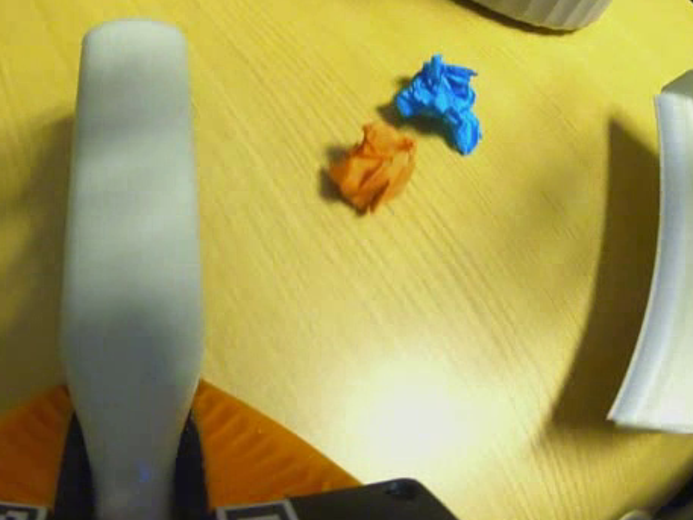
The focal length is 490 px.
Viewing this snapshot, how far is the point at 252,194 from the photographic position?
0.20 meters

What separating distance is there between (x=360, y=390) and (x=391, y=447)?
0.106 feet

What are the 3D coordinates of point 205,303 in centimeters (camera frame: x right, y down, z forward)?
(-5.2, 1.9, 17.7)

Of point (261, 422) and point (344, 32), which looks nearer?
point (261, 422)

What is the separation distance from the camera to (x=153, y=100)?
10.9cm

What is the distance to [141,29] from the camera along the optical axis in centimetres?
11.3

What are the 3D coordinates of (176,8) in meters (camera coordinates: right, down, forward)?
(-0.082, -0.154, 0.216)

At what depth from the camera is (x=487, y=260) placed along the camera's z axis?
22.0 centimetres

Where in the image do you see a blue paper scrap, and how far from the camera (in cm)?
(440, 102), 21.1 cm

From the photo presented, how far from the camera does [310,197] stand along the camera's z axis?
203 millimetres

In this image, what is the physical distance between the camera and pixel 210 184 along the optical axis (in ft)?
0.63

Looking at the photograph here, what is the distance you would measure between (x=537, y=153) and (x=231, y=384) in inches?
7.89

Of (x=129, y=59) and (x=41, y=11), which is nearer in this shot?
(x=129, y=59)

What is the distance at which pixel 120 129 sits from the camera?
103 millimetres

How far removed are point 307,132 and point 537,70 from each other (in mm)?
175

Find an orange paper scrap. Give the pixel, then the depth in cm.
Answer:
(372,164), 19.8 cm

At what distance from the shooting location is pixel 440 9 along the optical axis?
27.2cm

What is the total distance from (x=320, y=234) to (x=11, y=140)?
5.70 inches

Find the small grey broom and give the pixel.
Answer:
(132, 217)
